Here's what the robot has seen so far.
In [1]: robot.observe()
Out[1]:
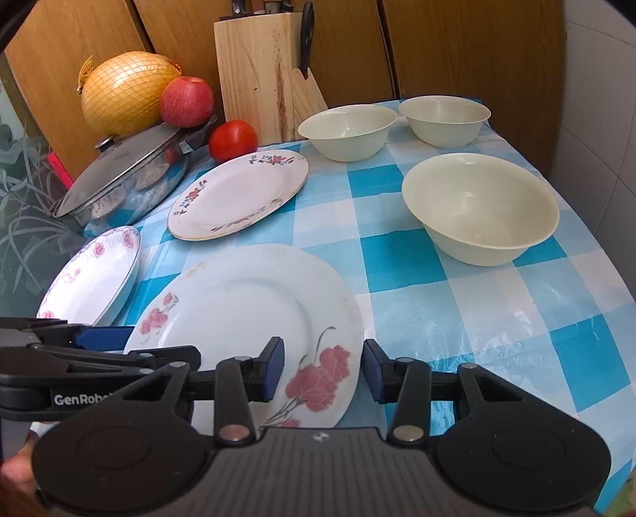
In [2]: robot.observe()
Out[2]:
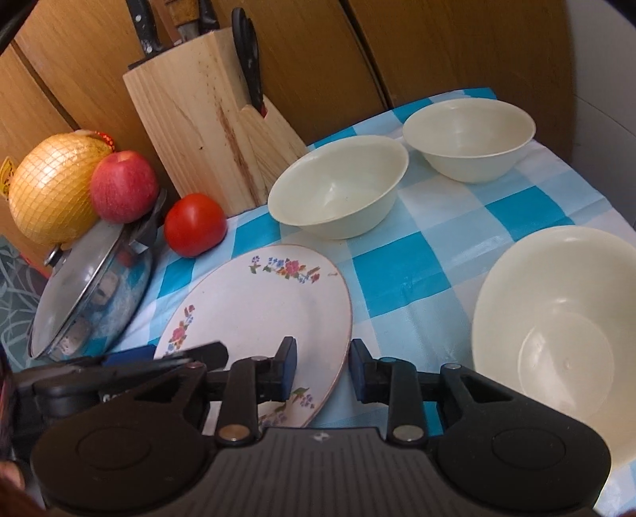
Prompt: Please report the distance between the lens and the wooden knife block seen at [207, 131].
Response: 0.25 m.

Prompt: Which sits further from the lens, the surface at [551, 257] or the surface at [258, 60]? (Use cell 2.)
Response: The surface at [258, 60].

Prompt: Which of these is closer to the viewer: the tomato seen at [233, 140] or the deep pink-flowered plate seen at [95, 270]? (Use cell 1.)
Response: The deep pink-flowered plate.

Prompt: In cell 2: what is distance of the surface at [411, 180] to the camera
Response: 0.25 m.

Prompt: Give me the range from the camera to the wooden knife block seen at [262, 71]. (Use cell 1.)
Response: 0.33 m.

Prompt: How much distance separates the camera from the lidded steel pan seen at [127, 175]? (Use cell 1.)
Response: 0.30 m.

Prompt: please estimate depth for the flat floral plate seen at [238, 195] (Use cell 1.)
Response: 0.33 m.

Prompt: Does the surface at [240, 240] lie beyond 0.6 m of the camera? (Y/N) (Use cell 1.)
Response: N.

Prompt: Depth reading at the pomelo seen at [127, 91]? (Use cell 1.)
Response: 0.29 m.

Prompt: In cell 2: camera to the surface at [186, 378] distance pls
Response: 0.08 m.

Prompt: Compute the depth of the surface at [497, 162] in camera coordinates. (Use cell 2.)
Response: 0.18 m.

